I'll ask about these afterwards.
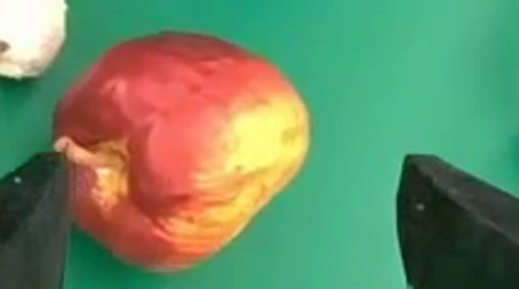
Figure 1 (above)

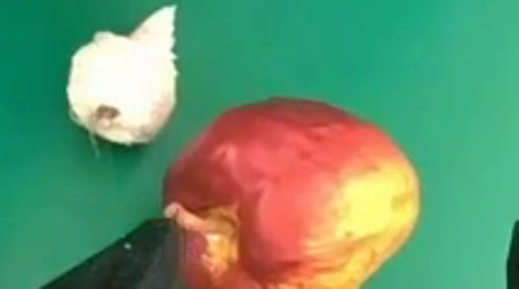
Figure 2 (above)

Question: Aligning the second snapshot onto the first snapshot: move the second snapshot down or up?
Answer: up

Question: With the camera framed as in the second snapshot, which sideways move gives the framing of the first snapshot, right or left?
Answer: right

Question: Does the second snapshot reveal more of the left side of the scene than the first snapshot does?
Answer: yes

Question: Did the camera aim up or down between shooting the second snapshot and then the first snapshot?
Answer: down

